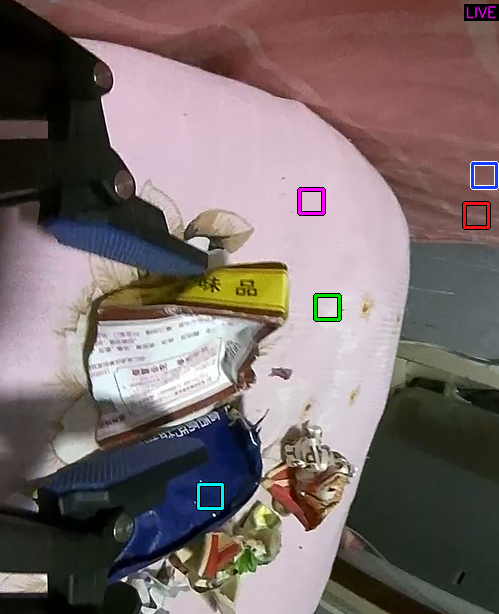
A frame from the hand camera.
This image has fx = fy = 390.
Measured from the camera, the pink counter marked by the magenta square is 0.192 m away.
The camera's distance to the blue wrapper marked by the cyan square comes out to 0.144 m.
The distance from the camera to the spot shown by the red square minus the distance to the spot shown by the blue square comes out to 0.119 m.
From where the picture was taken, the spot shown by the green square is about 0.215 m away.
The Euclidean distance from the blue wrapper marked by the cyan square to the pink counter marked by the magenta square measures 0.148 m.
